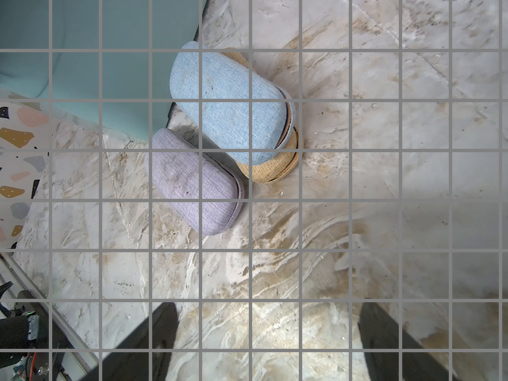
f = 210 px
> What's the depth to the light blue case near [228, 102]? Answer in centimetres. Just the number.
16.3
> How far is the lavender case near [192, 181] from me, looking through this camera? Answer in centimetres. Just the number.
20.9
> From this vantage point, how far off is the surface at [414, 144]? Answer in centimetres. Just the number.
14.8
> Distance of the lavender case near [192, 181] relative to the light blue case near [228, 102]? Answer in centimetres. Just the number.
8.1
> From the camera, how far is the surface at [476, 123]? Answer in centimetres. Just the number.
13.1
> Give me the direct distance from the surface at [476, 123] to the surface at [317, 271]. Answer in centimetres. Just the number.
14.4
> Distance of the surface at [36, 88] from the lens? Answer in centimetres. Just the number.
20.3
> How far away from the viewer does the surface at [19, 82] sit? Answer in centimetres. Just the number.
19.5
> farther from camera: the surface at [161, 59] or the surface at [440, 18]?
surface at [161, 59]
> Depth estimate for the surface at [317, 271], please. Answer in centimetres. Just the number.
16.5
